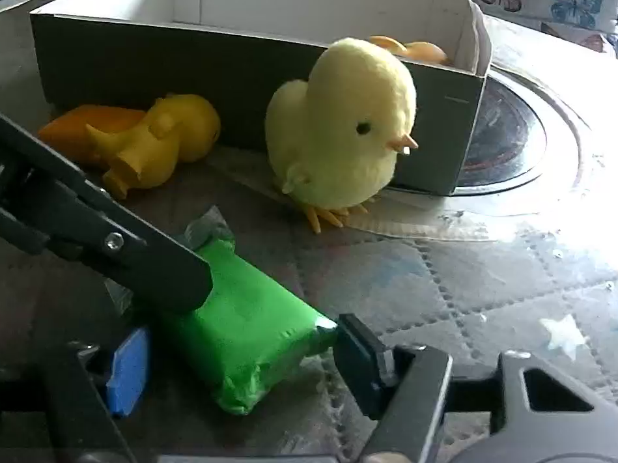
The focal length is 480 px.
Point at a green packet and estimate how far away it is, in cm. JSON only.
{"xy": [251, 332], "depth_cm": 14.2}
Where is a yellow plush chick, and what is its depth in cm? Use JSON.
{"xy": [337, 129], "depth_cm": 18.5}
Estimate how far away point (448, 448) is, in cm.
13.5
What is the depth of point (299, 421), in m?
0.150
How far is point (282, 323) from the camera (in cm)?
14.3
